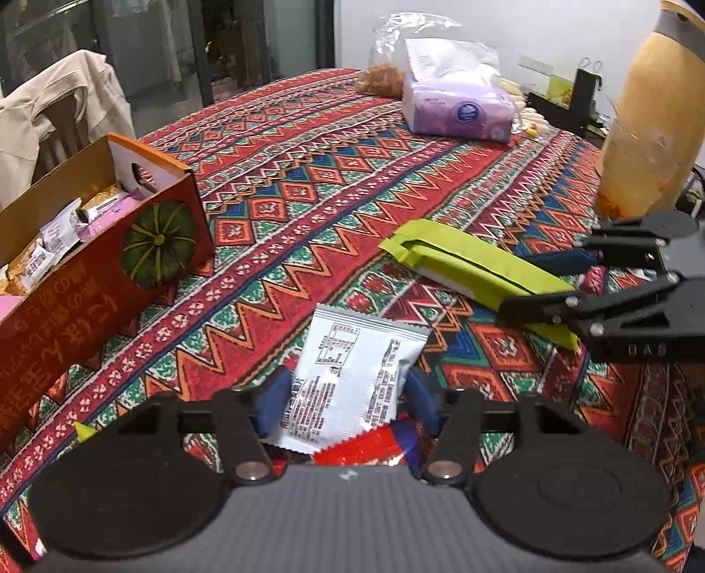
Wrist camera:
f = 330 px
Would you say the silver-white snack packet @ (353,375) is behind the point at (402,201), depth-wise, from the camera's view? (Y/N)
N

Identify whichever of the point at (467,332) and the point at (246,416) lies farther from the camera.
the point at (467,332)

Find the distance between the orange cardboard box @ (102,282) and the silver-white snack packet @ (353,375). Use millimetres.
roughly 155 millimetres

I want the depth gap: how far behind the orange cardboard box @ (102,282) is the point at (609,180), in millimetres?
roughly 90 millimetres

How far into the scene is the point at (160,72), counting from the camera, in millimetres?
roughly 1449 millimetres

